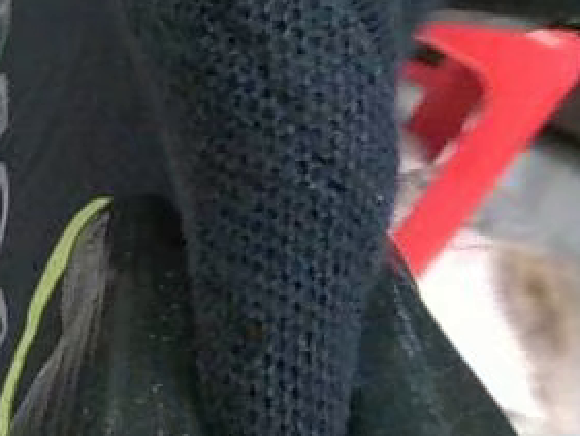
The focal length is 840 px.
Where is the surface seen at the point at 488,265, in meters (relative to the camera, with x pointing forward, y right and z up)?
(1.172, 0.260, -0.064)

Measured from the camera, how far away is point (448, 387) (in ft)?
0.210

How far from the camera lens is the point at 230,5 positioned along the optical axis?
5.9 centimetres

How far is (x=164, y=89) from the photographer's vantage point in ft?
0.204

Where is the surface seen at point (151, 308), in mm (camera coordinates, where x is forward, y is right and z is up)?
(65, -11, -7)

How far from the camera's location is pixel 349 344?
6.1cm

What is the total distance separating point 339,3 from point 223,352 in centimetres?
2.6

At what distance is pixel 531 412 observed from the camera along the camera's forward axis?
107.2 centimetres

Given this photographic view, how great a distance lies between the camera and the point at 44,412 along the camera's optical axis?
0.204ft

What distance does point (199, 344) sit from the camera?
0.062 m

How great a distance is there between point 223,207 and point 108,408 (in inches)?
0.65

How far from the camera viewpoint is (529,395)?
1.086 metres

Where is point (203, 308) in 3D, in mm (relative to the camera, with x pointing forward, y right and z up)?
(62, -7, -7)

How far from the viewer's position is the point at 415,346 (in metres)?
0.066
